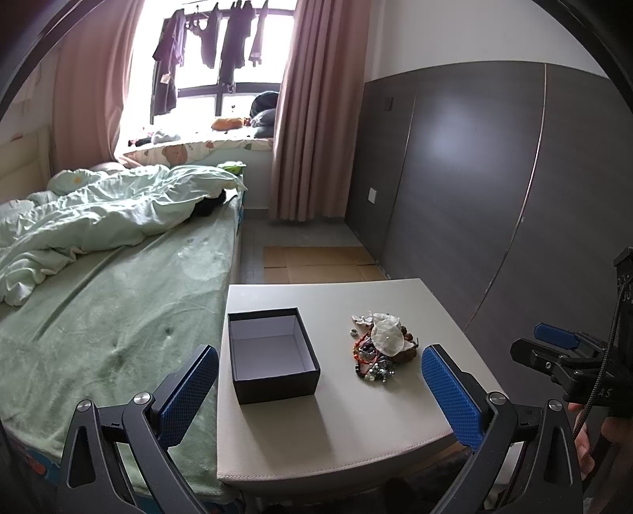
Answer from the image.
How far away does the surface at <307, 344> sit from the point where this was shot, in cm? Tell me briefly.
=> It's about 31 centimetres away.
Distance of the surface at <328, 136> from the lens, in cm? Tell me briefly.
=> About 149 centimetres from the camera.
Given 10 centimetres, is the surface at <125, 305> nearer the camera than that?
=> no
